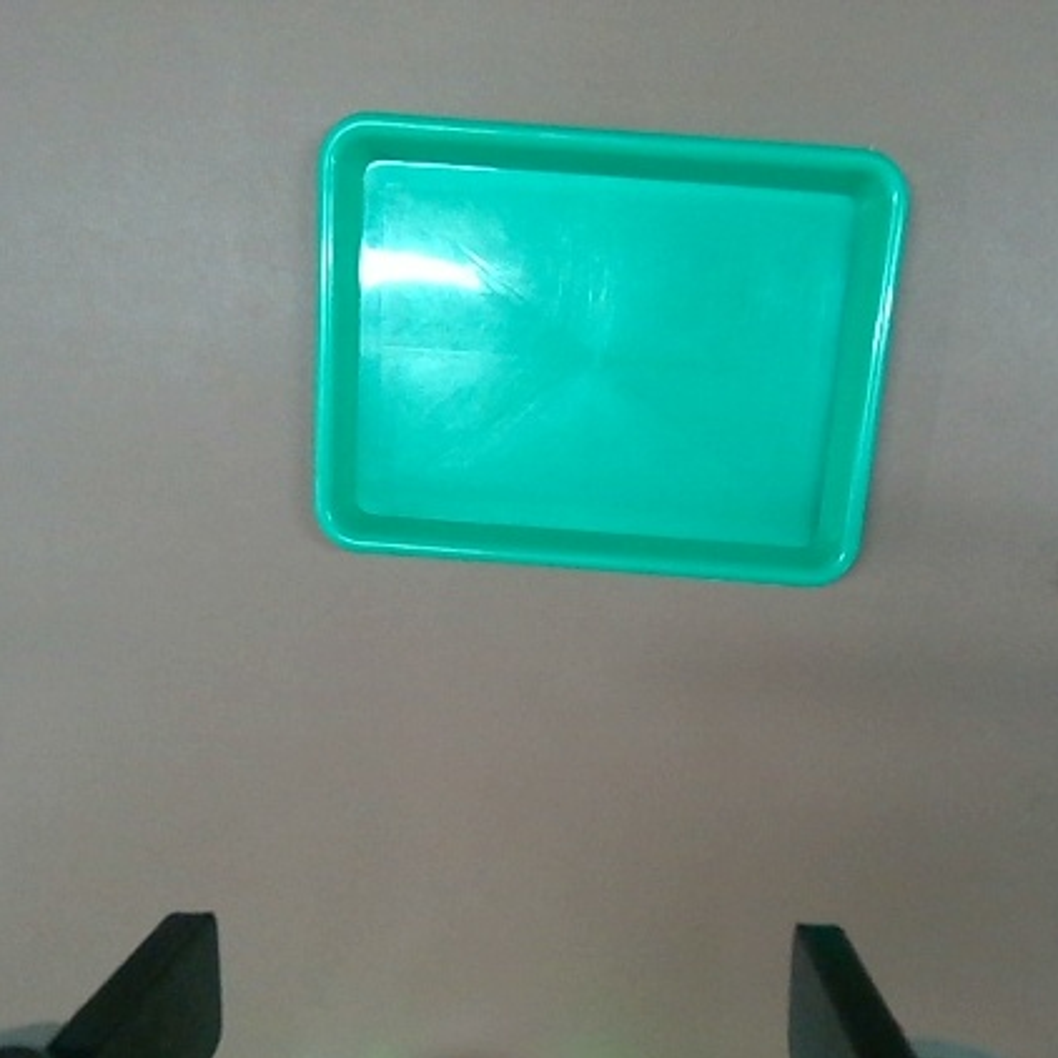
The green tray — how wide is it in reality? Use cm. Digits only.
33.7
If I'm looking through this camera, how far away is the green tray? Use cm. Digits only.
59.8
